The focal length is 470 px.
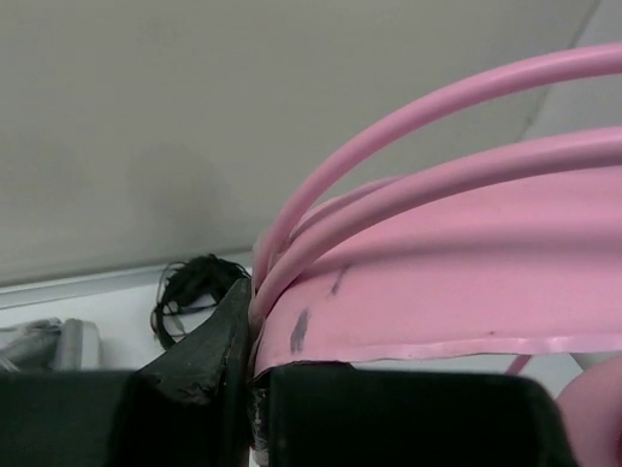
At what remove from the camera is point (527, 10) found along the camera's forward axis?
0.698 meters

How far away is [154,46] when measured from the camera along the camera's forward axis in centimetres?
54.4

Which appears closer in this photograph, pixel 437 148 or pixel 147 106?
pixel 147 106

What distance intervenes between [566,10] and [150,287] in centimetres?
77.2

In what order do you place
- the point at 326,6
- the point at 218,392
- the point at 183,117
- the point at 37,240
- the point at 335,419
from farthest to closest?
the point at 37,240 > the point at 183,117 > the point at 326,6 > the point at 218,392 > the point at 335,419

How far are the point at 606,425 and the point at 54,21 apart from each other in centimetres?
57.2

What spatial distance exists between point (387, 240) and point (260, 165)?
0.662 m

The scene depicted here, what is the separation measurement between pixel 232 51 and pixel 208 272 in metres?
0.327

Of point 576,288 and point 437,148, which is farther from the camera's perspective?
point 437,148

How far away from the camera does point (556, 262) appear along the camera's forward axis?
0.074m

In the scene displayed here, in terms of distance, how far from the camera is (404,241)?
3.47 inches

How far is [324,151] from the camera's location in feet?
2.503

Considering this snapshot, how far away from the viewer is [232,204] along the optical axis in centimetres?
77.7

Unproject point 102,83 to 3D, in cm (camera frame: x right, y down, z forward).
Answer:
(-24.9, -17.9, 55.3)

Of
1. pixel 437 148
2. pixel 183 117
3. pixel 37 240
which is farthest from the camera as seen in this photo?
pixel 437 148

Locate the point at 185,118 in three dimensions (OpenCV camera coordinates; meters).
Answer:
(-0.168, -0.154, 0.629)

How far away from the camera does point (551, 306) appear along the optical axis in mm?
70

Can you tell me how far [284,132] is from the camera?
0.707 meters

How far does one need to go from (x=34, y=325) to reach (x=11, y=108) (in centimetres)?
26.9

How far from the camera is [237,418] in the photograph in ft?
0.264

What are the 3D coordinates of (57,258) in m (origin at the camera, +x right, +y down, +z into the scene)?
(-0.403, 0.039, 0.726)

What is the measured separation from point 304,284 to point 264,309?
0.055 feet

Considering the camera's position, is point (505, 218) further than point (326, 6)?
No
